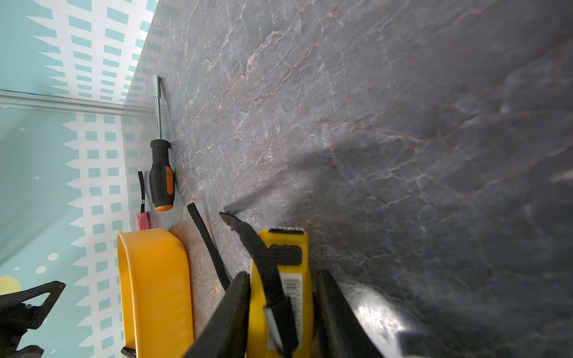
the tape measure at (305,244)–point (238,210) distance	0.097 meters
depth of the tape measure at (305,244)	0.093 meters
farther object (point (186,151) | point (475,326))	point (186,151)
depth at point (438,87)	0.072 meters
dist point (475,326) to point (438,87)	0.079 meters
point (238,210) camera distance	0.177 meters
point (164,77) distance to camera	0.308 meters
